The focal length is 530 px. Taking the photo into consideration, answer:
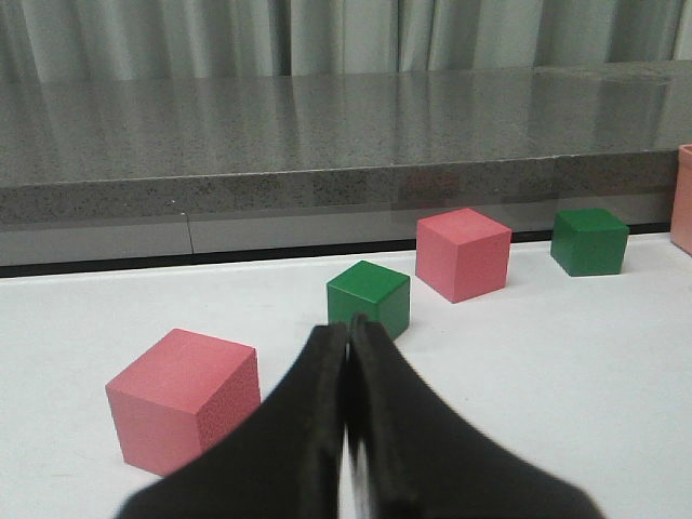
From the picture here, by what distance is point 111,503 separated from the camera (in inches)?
11.63

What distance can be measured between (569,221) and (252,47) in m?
0.749

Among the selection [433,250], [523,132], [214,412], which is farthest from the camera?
[523,132]

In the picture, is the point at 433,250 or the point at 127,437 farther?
the point at 433,250

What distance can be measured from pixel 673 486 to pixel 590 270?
0.762 ft

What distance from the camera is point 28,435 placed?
341 millimetres

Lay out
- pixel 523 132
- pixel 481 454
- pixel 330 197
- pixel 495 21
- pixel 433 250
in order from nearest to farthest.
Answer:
pixel 481 454
pixel 433 250
pixel 330 197
pixel 523 132
pixel 495 21

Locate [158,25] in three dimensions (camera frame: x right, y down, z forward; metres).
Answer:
(-0.360, -0.406, 1.028)

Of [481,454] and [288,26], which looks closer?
[481,454]

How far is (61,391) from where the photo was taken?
0.377 metres

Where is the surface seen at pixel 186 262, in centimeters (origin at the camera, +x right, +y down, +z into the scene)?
(-16.3, 2.5, 54.4)

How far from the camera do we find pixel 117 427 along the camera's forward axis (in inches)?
12.16

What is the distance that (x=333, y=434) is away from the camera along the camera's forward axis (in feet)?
0.261

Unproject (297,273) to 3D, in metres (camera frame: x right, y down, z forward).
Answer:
(-0.048, 0.034, 0.521)

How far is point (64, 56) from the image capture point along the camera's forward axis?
101.3cm

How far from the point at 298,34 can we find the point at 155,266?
61.8 cm

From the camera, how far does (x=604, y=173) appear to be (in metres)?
0.535

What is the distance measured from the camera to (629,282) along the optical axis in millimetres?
493

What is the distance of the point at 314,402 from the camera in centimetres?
7.9

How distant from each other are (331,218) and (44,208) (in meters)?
0.266

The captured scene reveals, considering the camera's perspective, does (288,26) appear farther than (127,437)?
Yes

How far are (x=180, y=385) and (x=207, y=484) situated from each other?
0.848 feet

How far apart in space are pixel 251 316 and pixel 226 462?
1.320ft
